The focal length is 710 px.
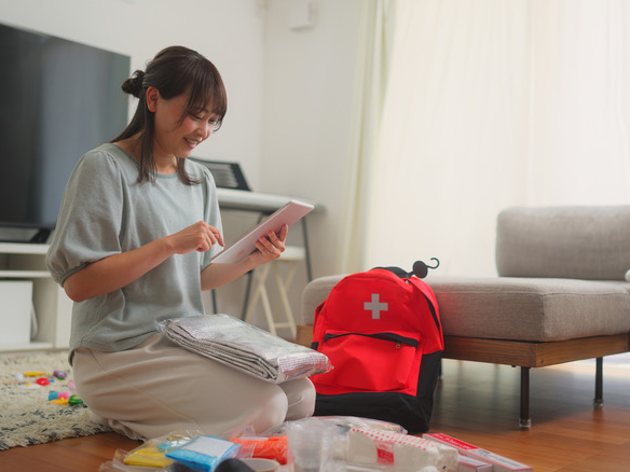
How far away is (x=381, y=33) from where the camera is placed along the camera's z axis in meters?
4.09

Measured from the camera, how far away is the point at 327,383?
1842mm

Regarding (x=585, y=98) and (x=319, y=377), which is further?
(x=585, y=98)

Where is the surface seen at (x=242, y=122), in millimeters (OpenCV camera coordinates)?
(-475, -743, 4630)

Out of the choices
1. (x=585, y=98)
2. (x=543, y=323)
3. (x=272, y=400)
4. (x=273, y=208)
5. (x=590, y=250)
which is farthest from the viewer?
(x=273, y=208)

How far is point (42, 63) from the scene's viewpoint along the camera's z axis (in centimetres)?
338

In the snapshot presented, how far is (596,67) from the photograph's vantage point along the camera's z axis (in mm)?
3386

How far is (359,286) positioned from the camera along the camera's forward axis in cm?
192

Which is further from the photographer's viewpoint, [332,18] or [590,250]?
[332,18]

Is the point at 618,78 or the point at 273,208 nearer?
the point at 618,78

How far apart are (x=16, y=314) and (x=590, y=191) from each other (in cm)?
271

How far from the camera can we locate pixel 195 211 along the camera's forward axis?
5.63 feet

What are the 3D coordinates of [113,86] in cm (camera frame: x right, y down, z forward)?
(-104, -77, 367)

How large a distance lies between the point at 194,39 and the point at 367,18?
1.05 m

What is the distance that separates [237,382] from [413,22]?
3.08 m

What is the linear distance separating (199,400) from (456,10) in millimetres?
3049

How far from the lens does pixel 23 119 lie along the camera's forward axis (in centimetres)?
331

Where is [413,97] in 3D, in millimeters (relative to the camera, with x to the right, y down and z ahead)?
(565, -793, 4024)

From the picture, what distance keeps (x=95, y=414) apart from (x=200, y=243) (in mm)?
599

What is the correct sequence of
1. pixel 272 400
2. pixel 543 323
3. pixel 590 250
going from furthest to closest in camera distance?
pixel 590 250 → pixel 543 323 → pixel 272 400

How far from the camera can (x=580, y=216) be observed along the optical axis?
2980mm

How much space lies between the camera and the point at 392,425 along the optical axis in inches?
63.2

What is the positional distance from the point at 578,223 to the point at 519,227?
0.85 ft
